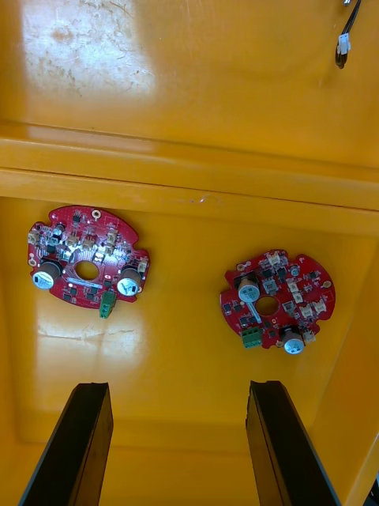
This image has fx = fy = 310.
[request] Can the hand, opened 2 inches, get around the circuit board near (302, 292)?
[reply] Nope
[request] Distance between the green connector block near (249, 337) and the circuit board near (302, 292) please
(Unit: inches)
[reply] 2.3 inches
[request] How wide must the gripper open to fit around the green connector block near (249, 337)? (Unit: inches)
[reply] 0.7 inches
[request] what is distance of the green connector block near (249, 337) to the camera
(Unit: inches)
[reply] 10.3 inches
